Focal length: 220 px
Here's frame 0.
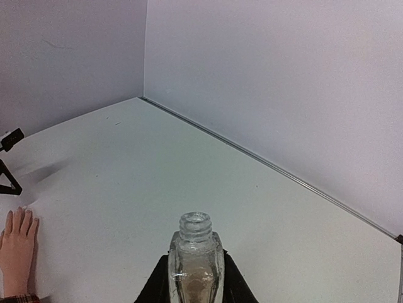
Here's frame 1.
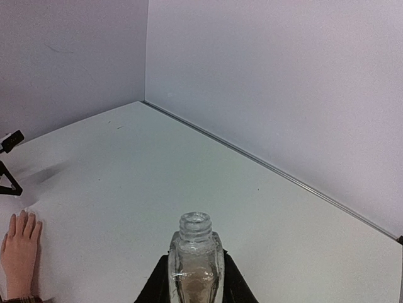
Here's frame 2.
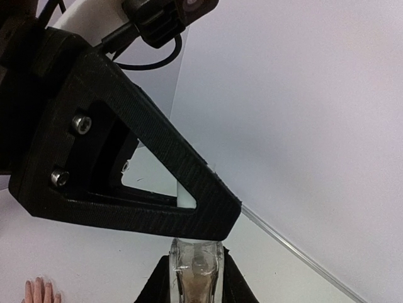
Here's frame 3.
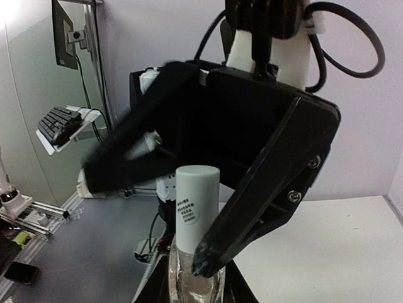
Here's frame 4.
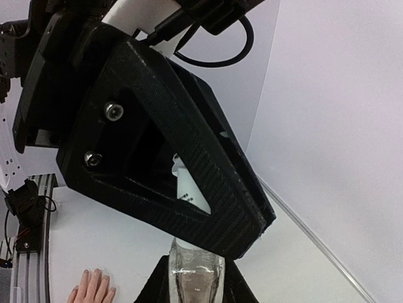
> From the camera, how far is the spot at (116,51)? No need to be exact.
7 centimetres.
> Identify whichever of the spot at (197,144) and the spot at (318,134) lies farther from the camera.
The spot at (318,134).
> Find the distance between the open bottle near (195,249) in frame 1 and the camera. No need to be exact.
8 centimetres.
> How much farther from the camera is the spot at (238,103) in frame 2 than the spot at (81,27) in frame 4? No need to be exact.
58 centimetres.
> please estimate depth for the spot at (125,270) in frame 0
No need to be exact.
32 centimetres.
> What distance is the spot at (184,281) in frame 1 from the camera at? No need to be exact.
7 centimetres.
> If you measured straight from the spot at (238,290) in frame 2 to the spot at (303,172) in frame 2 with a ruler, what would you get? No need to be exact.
55 centimetres.
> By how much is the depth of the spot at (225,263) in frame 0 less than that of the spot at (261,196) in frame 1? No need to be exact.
43 centimetres.
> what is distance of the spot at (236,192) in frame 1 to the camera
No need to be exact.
52 centimetres.
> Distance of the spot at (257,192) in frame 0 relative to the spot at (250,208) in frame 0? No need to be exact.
6 centimetres.
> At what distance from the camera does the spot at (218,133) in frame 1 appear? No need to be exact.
75 centimetres.
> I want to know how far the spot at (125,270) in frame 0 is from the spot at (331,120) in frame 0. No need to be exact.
57 centimetres.
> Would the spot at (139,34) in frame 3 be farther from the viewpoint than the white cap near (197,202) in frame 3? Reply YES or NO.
YES.
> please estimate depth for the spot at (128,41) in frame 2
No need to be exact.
9 centimetres.
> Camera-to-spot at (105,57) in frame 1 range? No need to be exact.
72 centimetres.
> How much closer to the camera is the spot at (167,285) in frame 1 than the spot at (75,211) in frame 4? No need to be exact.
48 centimetres.
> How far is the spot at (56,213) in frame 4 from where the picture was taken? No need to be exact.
52 centimetres.
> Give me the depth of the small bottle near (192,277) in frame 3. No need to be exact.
7 centimetres.
